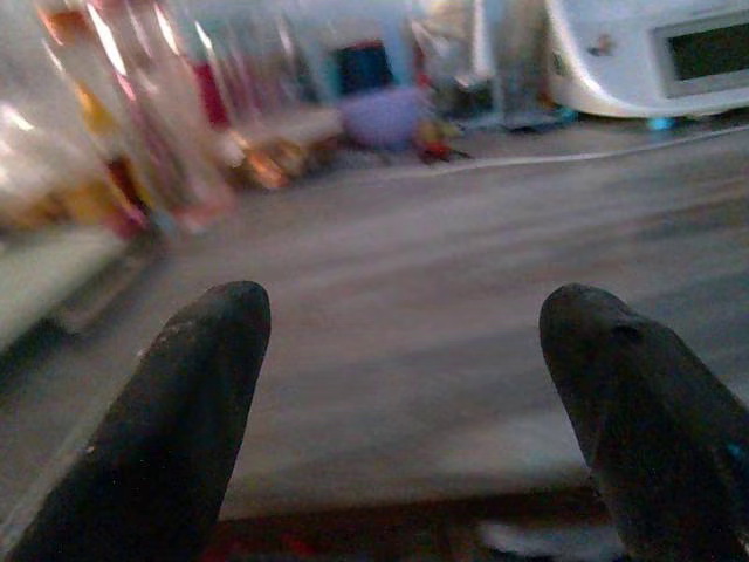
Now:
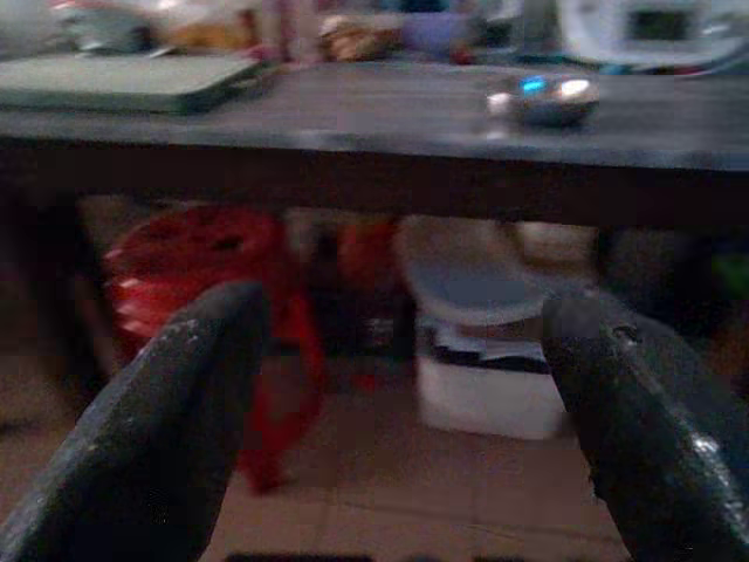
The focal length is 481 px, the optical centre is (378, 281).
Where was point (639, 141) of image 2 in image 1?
out of view
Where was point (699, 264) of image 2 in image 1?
out of view
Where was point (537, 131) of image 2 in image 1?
hidden
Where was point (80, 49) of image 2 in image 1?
out of view
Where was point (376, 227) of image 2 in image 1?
hidden
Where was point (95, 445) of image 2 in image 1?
on the gripper
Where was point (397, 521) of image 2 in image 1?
out of view
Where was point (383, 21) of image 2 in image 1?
[312, 132]
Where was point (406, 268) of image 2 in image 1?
hidden
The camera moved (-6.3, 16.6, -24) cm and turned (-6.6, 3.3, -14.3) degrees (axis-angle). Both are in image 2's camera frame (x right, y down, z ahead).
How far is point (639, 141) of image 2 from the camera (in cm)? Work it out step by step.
Match in image 1: out of view, so can't triangulate
Estimated depth ~ 45.0 cm
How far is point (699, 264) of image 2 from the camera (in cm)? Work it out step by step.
Match in image 1: out of view, so can't triangulate
Estimated depth ~ 102.9 cm
